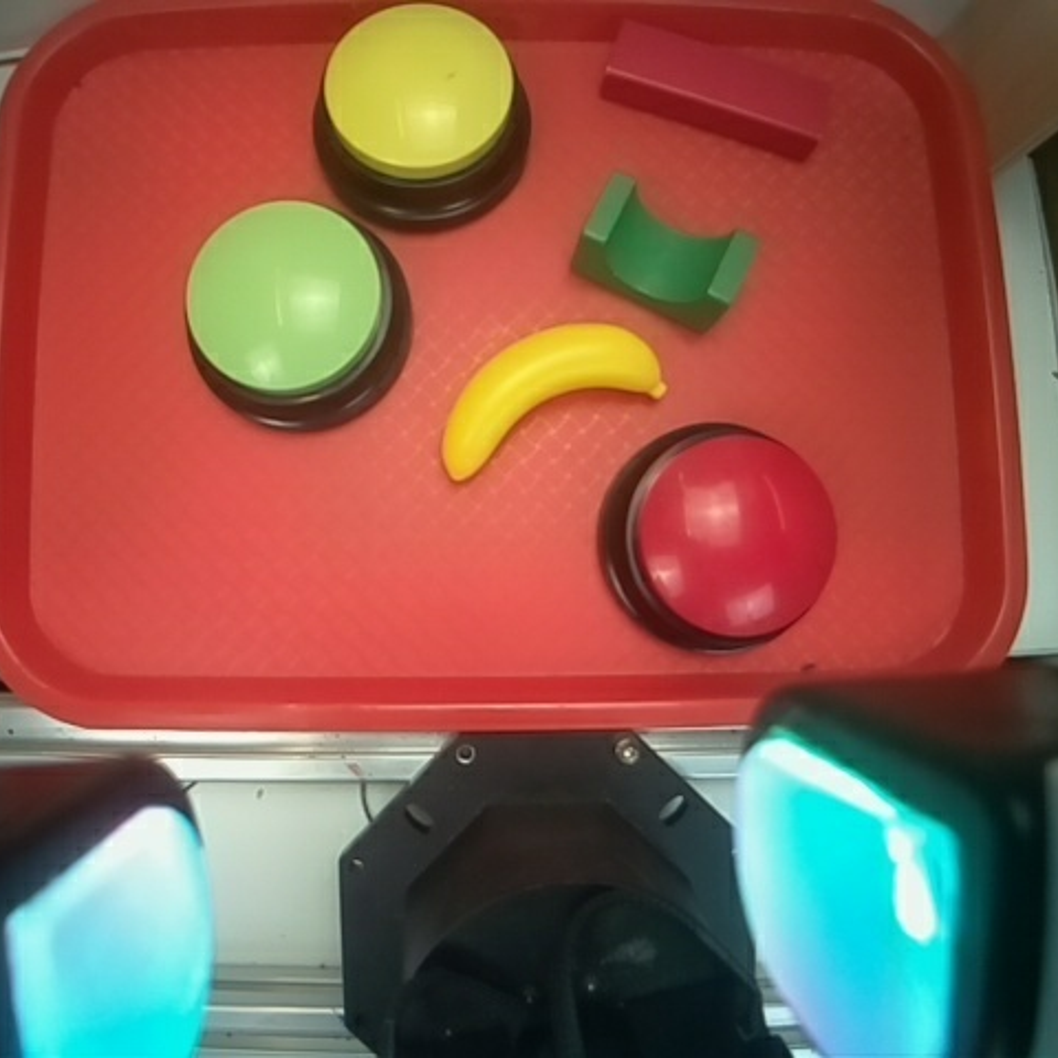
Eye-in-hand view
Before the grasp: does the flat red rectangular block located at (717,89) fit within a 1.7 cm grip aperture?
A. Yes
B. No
B. No
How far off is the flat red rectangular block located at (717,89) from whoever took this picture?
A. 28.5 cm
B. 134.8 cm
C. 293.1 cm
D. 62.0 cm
A. 28.5 cm
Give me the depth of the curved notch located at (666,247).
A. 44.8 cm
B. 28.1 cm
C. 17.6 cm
B. 28.1 cm
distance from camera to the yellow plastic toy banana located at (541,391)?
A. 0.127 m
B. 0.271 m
B. 0.271 m
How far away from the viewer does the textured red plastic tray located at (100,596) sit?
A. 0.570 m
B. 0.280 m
B. 0.280 m
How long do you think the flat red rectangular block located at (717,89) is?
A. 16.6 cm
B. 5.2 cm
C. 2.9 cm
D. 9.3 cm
D. 9.3 cm
